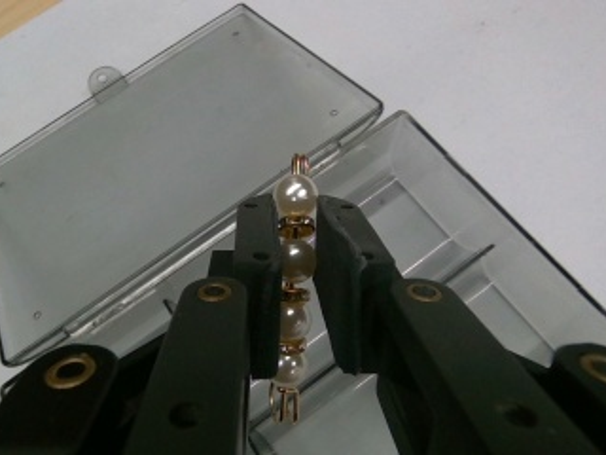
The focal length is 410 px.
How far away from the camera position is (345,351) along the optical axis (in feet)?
0.292

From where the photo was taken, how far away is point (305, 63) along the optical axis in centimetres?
20.8

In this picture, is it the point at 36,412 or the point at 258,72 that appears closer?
the point at 36,412

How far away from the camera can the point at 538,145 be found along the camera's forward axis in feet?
0.686

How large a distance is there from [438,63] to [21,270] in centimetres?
23.5

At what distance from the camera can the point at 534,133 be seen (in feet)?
0.692

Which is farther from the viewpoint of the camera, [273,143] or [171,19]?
[171,19]

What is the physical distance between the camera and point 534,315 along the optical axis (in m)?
0.182

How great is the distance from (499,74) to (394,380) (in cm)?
19.9

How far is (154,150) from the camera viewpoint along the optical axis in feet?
0.693

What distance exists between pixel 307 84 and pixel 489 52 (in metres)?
0.102

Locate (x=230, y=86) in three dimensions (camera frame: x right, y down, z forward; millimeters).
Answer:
(-40, -76, 219)

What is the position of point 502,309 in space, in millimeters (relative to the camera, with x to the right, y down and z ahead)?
(85, 35, 184)

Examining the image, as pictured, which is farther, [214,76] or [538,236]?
[214,76]

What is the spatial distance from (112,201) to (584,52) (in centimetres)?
25.5

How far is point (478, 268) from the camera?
0.189 m

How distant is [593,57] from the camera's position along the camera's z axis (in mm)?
224

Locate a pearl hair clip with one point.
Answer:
(294, 260)
